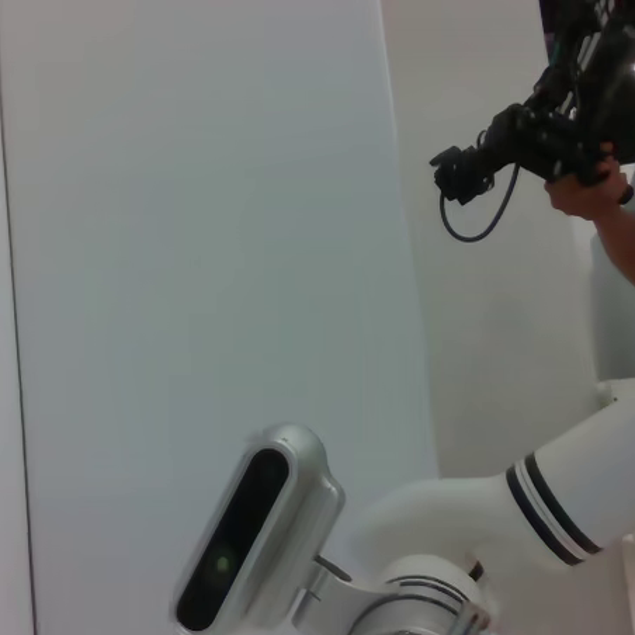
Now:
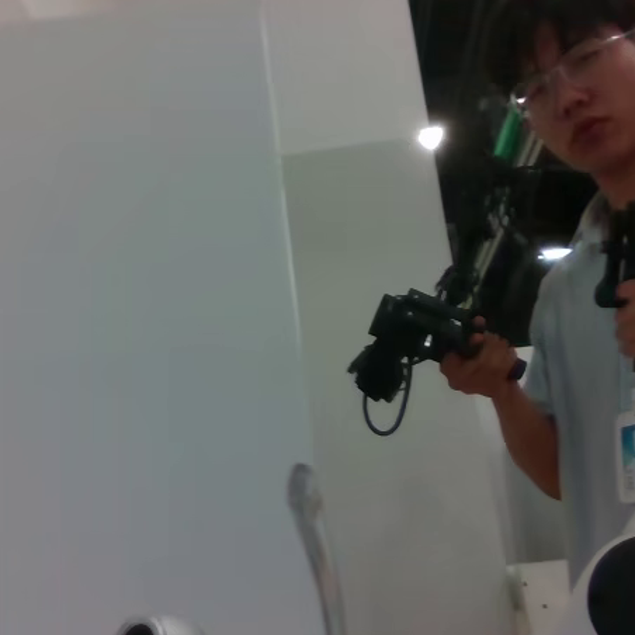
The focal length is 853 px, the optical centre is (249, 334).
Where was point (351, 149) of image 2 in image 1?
out of view
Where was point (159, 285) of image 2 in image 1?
[247, 90]
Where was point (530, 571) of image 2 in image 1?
[621, 387]
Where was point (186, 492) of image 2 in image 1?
[280, 302]
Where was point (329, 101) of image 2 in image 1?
out of view
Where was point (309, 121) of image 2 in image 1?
out of view
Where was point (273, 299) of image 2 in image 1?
[367, 101]
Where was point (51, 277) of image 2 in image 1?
[135, 86]
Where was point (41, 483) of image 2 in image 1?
[139, 296]
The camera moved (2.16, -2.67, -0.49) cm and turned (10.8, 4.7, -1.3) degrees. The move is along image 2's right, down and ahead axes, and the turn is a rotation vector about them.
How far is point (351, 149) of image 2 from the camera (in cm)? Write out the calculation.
In image 1: out of view, so can't triangulate
Estimated depth: about 178.8 cm
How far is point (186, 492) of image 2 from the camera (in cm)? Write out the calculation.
In image 1: (280, 302)
Lens distortion: small
With the camera's turn undone = (280, 302) rotated by (-10.8, -4.7, 1.3) degrees = (209, 464)
Disparity in y = 464 - 492 = -28 px
Pixels from centre = 464 - 334 = 130 px
Depth = (focal length * move down - pixels from centre * move ahead) / disparity = (853 * (-2.67) - 130 * (-0.49)) / (-28) = (-2277.51 - (-63.7)) / (-28) = -2213.81 / (-28) = 79.1 cm
